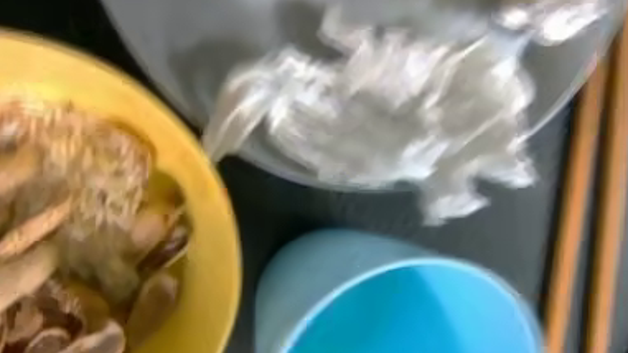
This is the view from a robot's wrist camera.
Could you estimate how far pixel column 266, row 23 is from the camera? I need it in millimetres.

184 mm

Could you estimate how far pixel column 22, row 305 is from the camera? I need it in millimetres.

160 mm

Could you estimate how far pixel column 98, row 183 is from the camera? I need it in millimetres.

171 mm

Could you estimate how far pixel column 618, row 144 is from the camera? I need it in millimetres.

224 mm

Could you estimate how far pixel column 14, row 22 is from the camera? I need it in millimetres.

175 mm

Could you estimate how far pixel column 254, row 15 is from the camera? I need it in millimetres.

183 mm

